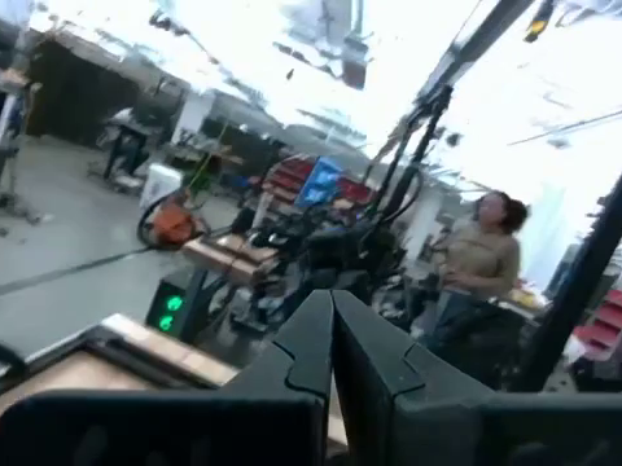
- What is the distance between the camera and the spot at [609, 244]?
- 0.618 metres
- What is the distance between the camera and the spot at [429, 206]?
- 4.521 metres
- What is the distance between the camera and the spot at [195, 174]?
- 4.948 metres
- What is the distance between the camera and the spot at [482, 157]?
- 4.402 metres
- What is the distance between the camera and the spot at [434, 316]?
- 1.788 metres
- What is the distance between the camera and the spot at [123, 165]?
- 5.157 metres
